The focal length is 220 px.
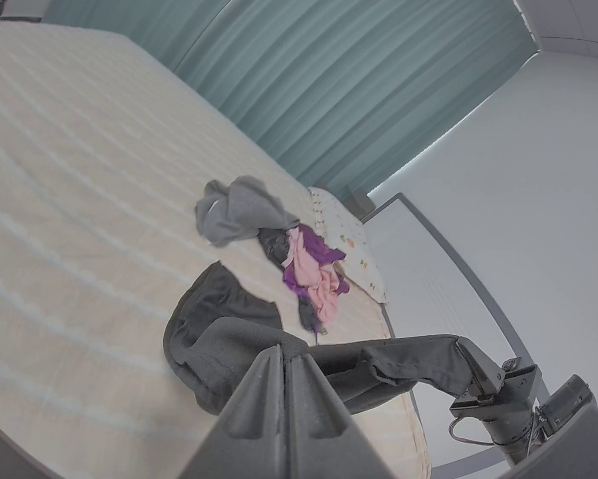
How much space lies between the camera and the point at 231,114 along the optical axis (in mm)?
1382

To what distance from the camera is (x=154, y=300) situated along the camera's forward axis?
0.275 m

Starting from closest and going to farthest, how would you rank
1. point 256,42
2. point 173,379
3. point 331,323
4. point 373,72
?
1. point 173,379
2. point 331,323
3. point 256,42
4. point 373,72

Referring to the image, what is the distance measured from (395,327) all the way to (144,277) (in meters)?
0.966

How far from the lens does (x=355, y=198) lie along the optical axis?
167.6 cm

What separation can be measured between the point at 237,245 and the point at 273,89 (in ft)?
4.251

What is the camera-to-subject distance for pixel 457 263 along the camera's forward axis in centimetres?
86.8

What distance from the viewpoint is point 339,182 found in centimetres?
177.1

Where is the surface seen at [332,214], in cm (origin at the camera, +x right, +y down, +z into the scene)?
(16.7, -12.4, 110.6)

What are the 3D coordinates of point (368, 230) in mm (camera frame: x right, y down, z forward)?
(464, -61, 1440)

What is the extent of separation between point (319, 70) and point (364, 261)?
1250 millimetres

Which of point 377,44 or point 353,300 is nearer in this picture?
point 353,300

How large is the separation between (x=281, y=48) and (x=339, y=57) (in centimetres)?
38.6

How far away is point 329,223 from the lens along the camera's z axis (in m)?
1.027

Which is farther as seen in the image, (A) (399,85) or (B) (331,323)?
(A) (399,85)

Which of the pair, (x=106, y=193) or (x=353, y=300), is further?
(x=353, y=300)

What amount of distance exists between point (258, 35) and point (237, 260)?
1.491 metres

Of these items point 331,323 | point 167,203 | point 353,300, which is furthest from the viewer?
point 353,300

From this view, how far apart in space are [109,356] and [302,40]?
1.713 meters

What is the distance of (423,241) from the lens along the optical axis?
1.080 metres

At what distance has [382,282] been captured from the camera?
103.2 centimetres

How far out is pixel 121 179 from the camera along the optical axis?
335 millimetres

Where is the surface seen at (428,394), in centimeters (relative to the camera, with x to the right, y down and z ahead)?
(47.3, 55.1, 63.0)
